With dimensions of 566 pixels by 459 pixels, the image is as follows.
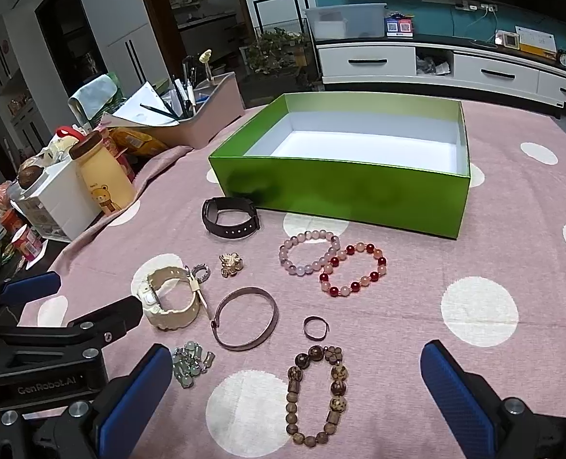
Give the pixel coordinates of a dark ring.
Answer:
(315, 327)

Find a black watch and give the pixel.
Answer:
(229, 217)

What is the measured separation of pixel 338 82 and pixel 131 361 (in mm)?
1918

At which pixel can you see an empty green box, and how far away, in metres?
(341,193), 0.284 metres

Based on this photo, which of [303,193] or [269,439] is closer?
[269,439]

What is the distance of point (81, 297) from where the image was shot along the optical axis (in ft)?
1.06

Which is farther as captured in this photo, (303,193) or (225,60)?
(225,60)

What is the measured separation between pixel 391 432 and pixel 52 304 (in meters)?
0.45

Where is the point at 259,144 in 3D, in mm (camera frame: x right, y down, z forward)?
(-34, -123, 415)

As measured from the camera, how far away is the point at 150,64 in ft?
7.52

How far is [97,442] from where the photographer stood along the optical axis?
0.05m

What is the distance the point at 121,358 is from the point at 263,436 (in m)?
0.17

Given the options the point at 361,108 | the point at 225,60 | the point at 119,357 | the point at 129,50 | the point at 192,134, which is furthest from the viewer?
the point at 225,60

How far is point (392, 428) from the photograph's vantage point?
0.15 metres

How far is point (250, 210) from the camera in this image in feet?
1.12

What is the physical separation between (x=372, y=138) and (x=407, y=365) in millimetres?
339

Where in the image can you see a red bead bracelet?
(353, 269)

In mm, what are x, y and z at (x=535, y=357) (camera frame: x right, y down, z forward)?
(197, 94, 152)

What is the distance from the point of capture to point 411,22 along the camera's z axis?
1378mm

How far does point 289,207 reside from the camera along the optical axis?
33.2cm

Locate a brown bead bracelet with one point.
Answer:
[316, 398]

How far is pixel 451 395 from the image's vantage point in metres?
0.07

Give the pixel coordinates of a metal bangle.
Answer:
(245, 318)
